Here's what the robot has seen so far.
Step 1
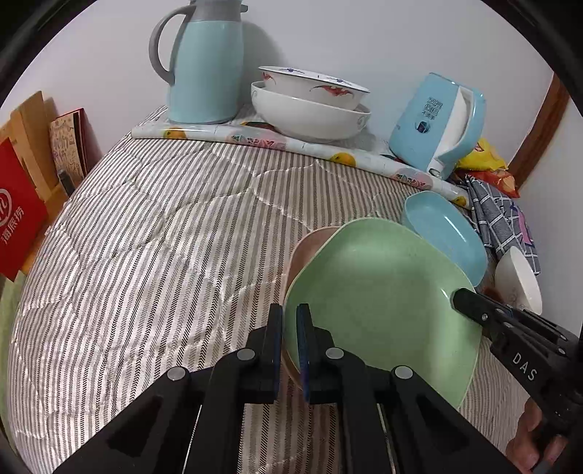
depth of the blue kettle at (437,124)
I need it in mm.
Its depth is about 268 millimetres.

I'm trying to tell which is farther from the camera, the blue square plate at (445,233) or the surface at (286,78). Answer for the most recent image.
That would be the blue square plate at (445,233).

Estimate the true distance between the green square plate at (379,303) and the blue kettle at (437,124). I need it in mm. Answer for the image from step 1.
335 millimetres or so.

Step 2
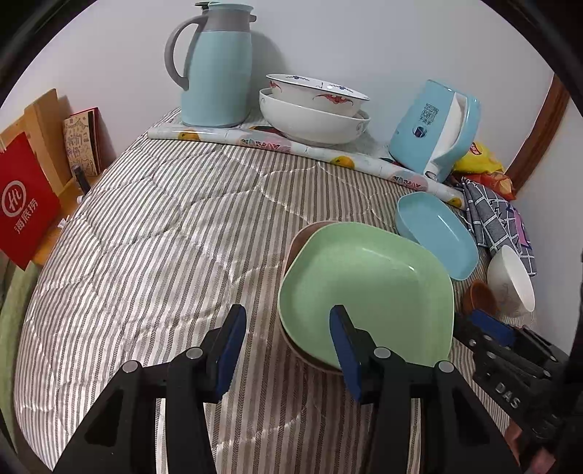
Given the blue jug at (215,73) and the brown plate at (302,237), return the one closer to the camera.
The brown plate, by the look of it.

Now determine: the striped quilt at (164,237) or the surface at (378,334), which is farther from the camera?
Looks like the striped quilt at (164,237).

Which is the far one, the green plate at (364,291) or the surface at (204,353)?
Looks like the green plate at (364,291).

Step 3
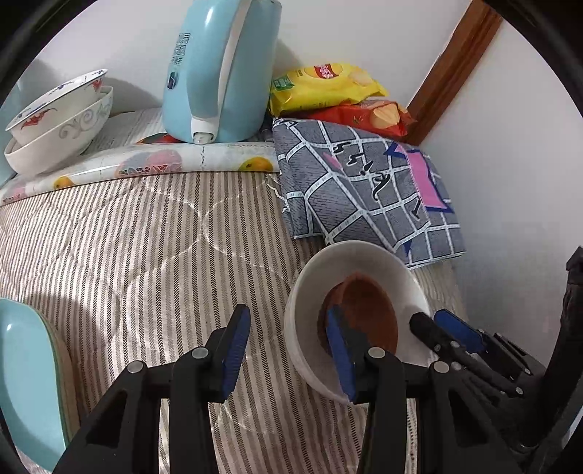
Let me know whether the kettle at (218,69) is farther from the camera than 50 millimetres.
yes

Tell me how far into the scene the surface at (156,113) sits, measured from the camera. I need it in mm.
I'd say 267 millimetres.

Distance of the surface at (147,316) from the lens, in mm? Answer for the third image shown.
The camera is 148 millimetres from the surface at (147,316).

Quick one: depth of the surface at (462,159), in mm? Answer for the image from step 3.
I'd estimate 330 millimetres.

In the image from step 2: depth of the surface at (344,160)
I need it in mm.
It's roughly 314 millimetres from the lens.

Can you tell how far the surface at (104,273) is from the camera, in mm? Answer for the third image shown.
Around 149 millimetres.

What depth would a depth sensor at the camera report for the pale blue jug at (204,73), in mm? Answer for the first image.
About 231 millimetres from the camera.

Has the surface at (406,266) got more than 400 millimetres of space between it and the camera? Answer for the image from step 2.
no

